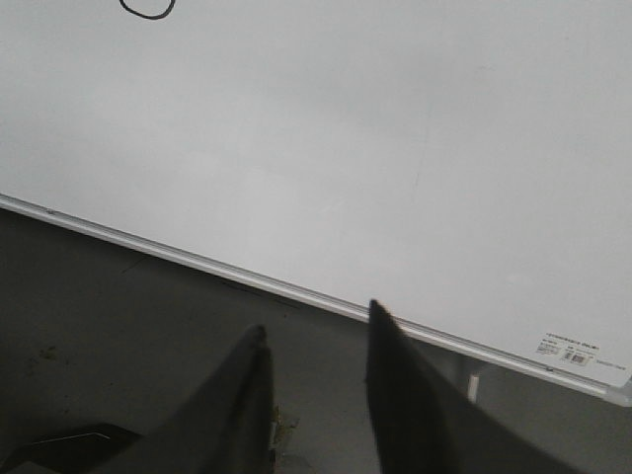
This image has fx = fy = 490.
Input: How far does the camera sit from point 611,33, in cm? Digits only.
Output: 31.4
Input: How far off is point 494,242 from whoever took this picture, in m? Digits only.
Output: 0.412
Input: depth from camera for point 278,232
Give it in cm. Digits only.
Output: 46.3
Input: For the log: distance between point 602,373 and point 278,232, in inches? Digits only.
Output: 12.9
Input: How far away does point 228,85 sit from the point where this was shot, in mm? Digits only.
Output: 399
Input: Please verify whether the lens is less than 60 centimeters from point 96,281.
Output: no
